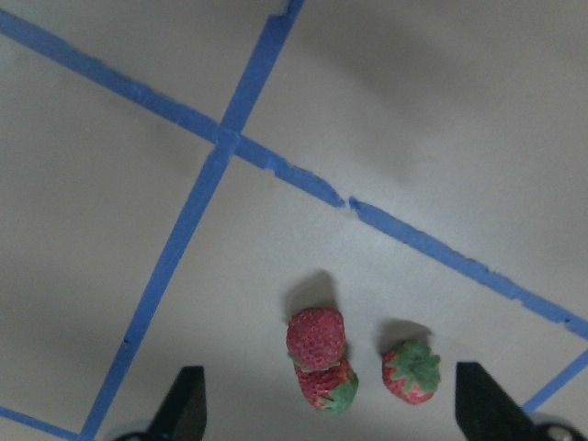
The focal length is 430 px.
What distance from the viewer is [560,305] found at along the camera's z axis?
230 millimetres

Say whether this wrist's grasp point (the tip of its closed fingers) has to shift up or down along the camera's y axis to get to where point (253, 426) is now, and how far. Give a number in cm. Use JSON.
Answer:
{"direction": "down", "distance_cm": 7.6}

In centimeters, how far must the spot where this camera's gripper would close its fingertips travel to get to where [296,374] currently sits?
10.3

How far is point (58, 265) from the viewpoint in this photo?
8.77 inches

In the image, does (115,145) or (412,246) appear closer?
(115,145)

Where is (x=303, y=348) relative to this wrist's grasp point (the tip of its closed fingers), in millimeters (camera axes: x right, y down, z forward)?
(-8, 5, 52)

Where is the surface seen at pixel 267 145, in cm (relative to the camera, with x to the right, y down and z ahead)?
(-1.2, -3.4, 19.2)

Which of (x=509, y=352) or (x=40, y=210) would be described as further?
(x=509, y=352)

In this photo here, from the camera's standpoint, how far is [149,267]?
0.22 meters

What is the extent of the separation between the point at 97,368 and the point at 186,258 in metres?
0.10

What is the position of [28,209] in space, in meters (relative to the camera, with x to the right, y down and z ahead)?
(-0.130, -0.006, 0.208)

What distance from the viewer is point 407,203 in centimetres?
20.4

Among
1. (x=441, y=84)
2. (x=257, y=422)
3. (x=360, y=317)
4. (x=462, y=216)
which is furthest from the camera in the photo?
(x=257, y=422)

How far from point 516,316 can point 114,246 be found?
8.58 inches

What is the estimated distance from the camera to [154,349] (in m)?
0.25

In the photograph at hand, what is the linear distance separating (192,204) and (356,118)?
8.7 cm

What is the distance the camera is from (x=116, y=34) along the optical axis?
0.17 meters

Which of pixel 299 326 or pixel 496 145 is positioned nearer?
pixel 496 145

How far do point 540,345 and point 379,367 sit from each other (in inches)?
3.61

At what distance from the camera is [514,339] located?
9.49 inches

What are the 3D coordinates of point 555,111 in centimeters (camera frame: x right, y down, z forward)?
(11.2, -4.8, 18.3)

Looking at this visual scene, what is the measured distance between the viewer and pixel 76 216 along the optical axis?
21.0 centimetres

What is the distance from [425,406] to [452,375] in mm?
30

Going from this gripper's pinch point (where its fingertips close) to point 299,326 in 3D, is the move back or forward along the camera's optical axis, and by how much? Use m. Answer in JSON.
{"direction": "forward", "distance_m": 0.055}

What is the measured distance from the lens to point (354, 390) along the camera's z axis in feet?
0.75

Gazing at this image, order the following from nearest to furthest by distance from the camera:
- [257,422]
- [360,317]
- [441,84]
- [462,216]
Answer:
[441,84]
[462,216]
[360,317]
[257,422]
